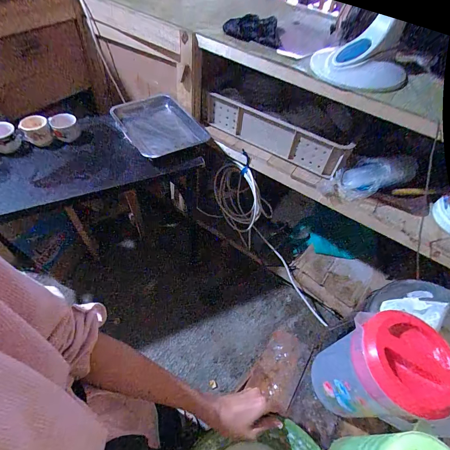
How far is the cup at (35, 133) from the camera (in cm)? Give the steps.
Opposite edges: (18, 128), (50, 128)
Real span: about 10.8 cm
Span in the image = 50 - 18 = 32 px
Focal length: about 270 px
Depth = focal length * real span / span in the image = 270 * 10.8 / 32 = 91.1 cm
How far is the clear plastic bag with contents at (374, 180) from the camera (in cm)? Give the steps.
Opposite edges: (322, 192), (416, 160)
Real span: about 35.1 cm
Span in the image = sqrt((416 - 322)^2 + (192 - 160)^2) = 99 px
Depth = focal length * real span / span in the image = 270 * 35.1 / 99 = 95.7 cm
